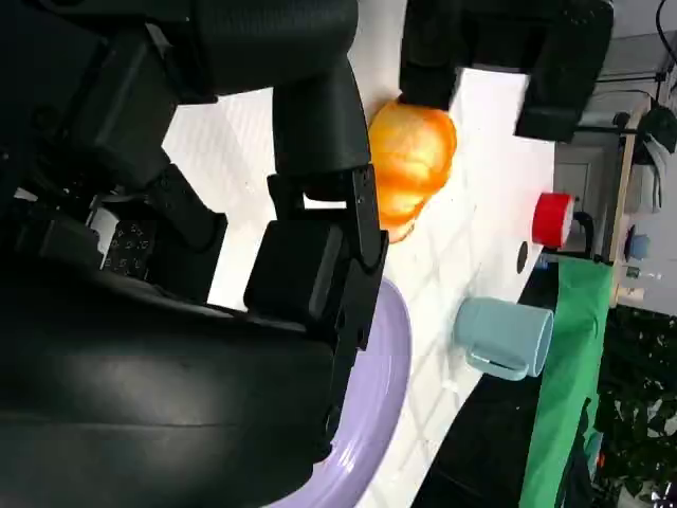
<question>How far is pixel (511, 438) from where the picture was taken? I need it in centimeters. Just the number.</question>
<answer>79.4</answer>
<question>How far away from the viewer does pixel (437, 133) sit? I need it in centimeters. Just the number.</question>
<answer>28.2</answer>
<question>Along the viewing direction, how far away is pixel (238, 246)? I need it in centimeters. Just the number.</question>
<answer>24.0</answer>
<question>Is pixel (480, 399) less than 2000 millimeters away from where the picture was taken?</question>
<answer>yes</answer>
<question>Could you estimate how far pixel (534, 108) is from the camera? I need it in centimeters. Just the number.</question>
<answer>20.7</answer>
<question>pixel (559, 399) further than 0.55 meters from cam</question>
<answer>yes</answer>
